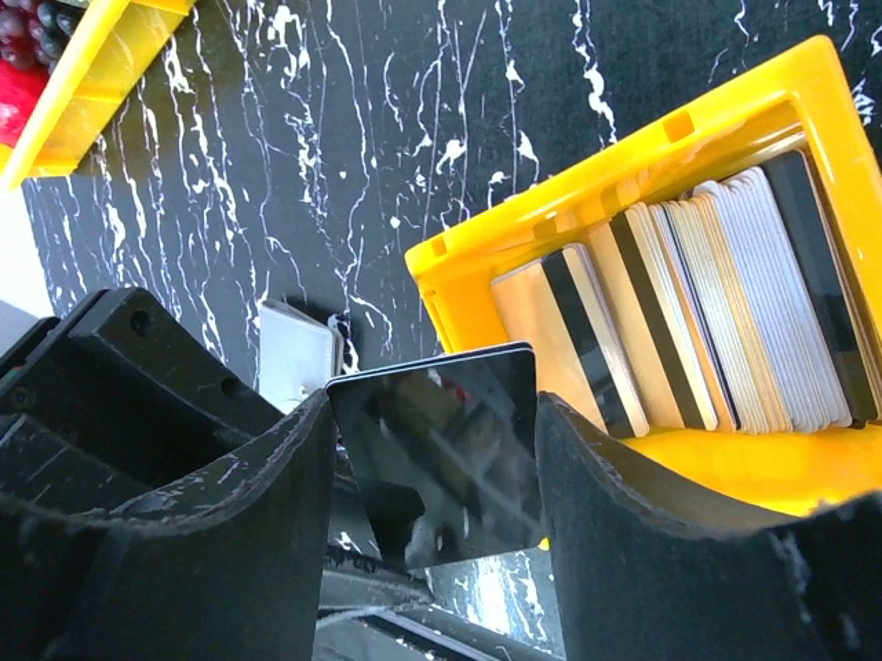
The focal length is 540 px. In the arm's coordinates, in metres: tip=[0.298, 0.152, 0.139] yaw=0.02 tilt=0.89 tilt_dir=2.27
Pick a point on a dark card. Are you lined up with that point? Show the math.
Dark card: at (434, 475)
Spot straight below the gripper: (440, 406)
Offset right in the picture ≈ -0.002 m
Offset up in the picture ≈ -0.022 m
Picture right, in the arm's axes = (cos(yaw), sin(yaw)) = (cos(0.02), sin(0.02)) = (1.000, 0.020)
Picture up, in the arm's axes = (-sin(yaw), cos(yaw)) = (-0.020, 1.000)
Move = offset right × picture right + offset up × picture up = -0.002 × (1.000, 0.020) + (-0.022) × (-0.020, 1.000) = (-0.002, -0.022) m
Goal = tip + move = (0.298, 0.152) + (-0.002, -0.022) = (0.296, 0.130) m
Length of the move = √((-0.002)² + (-0.022)²) = 0.022 m
Lined up (within 0.02 m)? 0.022 ≥ 0.02, so no
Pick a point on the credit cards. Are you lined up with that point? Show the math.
Credit cards: at (717, 305)
Spot straight below the gripper: (440, 406)
Offset right in the picture ≈ 0.049 m
Offset up in the picture ≈ 0.021 m
Picture right, in the arm's axes = (cos(yaw), sin(yaw)) = (cos(0.02), sin(0.02)) = (1.000, 0.020)
Picture up, in the arm's axes = (-sin(yaw), cos(yaw)) = (-0.020, 1.000)
Move = offset right × picture right + offset up × picture up = 0.049 × (1.000, 0.020) + 0.021 × (-0.020, 1.000) = (0.049, 0.022) m
Goal = tip + move = (0.298, 0.152) + (0.049, 0.022) = (0.347, 0.174) m
Length of the move = √(0.049² + 0.022²) = 0.054 m
Lined up (within 0.02 m)? 0.054 ≥ 0.02, so no
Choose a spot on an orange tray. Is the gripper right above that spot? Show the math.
Orange tray: at (551, 212)
Spot straight below the gripper: (440, 406)
Offset right in the picture ≈ 0.006 m
Offset up in the picture ≈ 0.052 m
Picture right, in the arm's axes = (cos(yaw), sin(yaw)) = (cos(0.02), sin(0.02)) = (1.000, 0.020)
Picture up, in the arm's axes = (-sin(yaw), cos(yaw)) = (-0.020, 1.000)
Move = offset right × picture right + offset up × picture up = 0.006 × (1.000, 0.020) + 0.052 × (-0.020, 1.000) = (0.005, 0.052) m
Goal = tip + move = (0.298, 0.152) + (0.005, 0.052) = (0.303, 0.204) m
Length of the move = √(0.005² + 0.052²) = 0.052 m
Lined up (within 0.02 m)? 0.052 ≥ 0.02, so no
